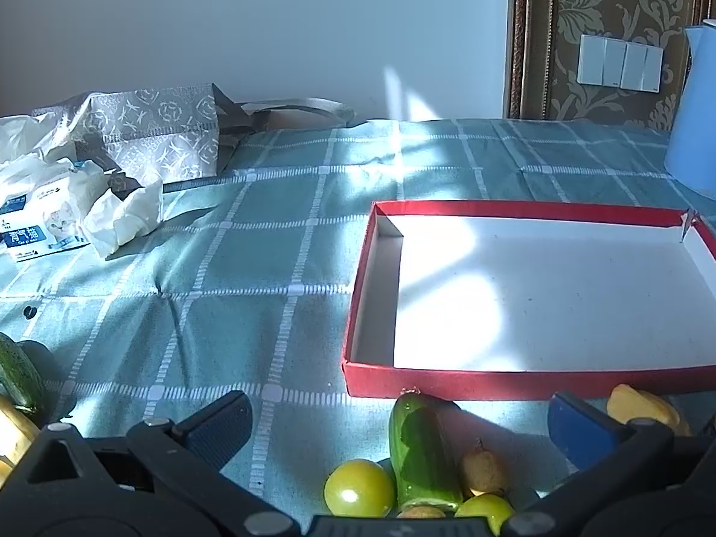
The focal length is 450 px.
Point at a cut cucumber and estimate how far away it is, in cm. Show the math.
Position in the image: (421, 455)
Endpoints: (390, 458), (451, 449)
Span in the image = sqrt((451 - 390)^2 + (458 - 449)^2) = 62 px
Actual span ≈ 3.2 cm
Depth = focal length * actual span / span in the image = 450 * 3.2 / 62 = 23.2 cm
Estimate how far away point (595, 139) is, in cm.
60.6
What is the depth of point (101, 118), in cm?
45.3
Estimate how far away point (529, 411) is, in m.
0.265
